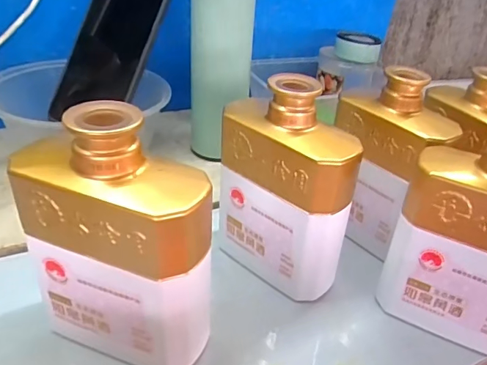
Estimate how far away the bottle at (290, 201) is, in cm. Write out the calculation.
Endpoints: (298, 73), (292, 299)
Actual size: about 17.5 cm
Size in pixels = sqrt((298 - 292)^2 + (299 - 73)^2) = 226 px
Focal length: about 440 px
Depth = focal length * actual size / size in pixels = 440 * 17.5 / 226 = 34.1 cm
